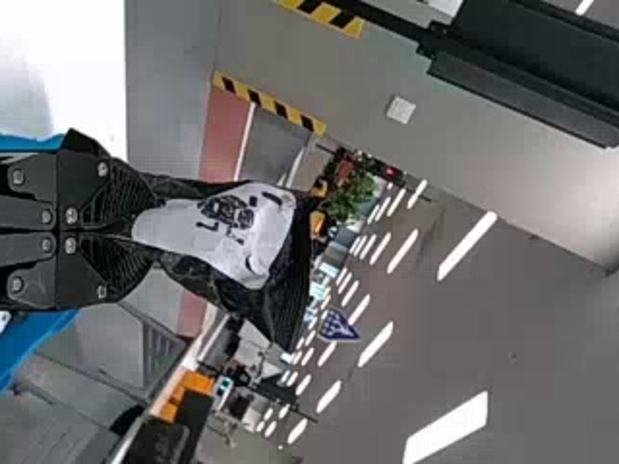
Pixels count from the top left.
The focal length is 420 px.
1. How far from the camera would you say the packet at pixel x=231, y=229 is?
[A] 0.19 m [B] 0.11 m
A
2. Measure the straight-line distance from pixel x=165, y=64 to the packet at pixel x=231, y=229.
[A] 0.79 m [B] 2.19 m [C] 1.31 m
B
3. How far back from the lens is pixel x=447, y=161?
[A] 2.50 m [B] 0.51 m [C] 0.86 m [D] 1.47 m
A
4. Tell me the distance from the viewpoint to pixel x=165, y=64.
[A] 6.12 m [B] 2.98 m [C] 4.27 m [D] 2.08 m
D
